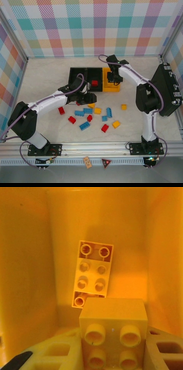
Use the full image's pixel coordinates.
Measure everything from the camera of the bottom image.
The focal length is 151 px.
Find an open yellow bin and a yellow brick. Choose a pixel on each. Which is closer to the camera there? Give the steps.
Open yellow bin: pixel (24, 262), depth ≈ 10.8 cm
Yellow brick: pixel (113, 318), depth ≈ 6.8 cm
Compare the depths: 6.8 < 10.8
Answer: yellow brick
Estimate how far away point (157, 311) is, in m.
0.13
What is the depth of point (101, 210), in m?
0.15
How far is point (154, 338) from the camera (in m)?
0.07
